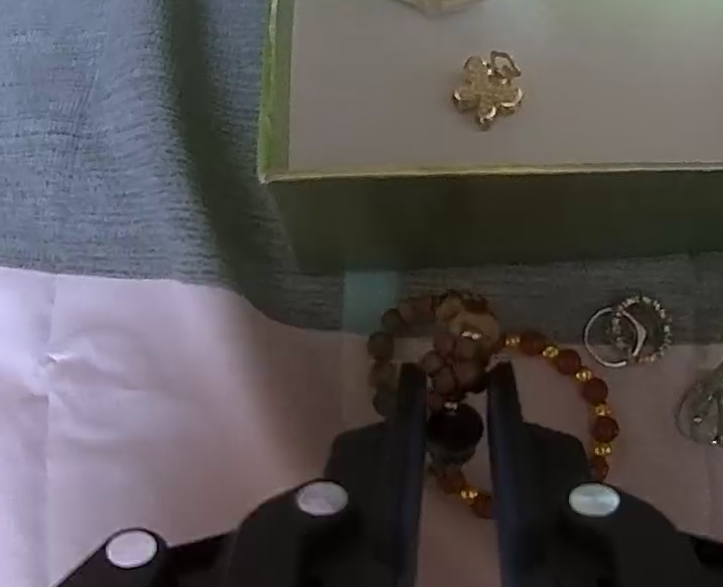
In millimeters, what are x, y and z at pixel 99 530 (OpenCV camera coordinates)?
(-82, 73, 169)

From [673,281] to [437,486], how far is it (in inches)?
3.91

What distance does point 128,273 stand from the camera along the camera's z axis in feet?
0.612

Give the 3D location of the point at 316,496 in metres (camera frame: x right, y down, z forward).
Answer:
(-0.007, 0.028, 0.084)

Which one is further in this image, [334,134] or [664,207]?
[334,134]

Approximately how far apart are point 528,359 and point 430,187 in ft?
0.260

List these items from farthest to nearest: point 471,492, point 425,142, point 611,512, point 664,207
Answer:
1. point 425,142
2. point 471,492
3. point 664,207
4. point 611,512

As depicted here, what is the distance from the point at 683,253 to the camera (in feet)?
0.606

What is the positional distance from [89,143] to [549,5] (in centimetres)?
17.5

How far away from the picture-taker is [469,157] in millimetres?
192

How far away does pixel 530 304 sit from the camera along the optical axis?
0.183m

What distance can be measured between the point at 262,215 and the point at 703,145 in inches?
6.11

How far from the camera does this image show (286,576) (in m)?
0.069

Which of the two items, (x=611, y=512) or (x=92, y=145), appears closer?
(x=611, y=512)

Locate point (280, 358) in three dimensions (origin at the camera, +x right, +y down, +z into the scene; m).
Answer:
(-0.023, 0.019, 0.175)

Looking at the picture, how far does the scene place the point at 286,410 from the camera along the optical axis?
16.7 cm

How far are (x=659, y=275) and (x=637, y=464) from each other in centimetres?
6.1

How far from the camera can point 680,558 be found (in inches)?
2.56

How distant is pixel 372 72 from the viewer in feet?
0.653

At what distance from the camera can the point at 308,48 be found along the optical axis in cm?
20.1

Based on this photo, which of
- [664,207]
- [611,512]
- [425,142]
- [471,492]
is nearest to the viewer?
[611,512]

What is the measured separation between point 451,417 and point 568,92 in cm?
12.9
